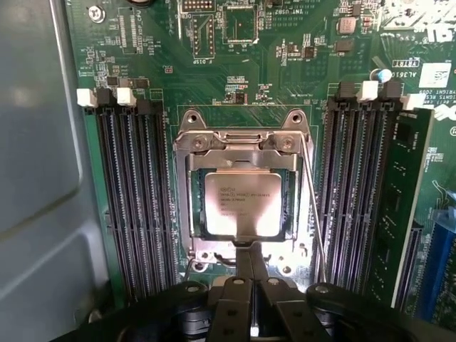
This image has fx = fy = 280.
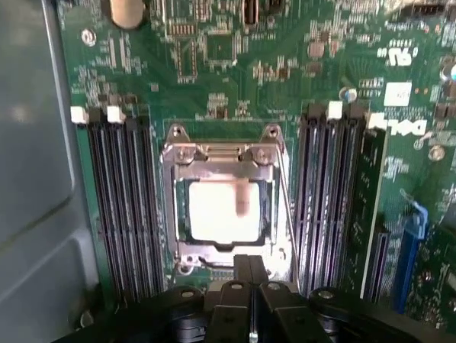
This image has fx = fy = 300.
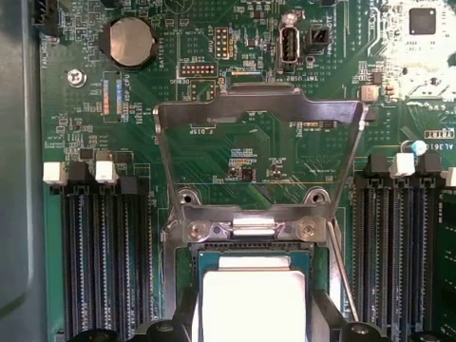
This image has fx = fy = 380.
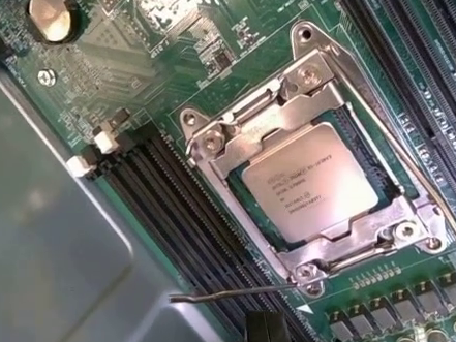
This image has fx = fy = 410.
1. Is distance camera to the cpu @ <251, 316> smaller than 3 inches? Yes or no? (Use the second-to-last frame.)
no
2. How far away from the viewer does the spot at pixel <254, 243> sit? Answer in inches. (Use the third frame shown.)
approximately 6.2 inches
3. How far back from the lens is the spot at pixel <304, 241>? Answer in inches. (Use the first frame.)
approximately 6.7 inches
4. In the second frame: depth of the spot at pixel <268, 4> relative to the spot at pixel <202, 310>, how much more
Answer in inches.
approximately 1.9 inches
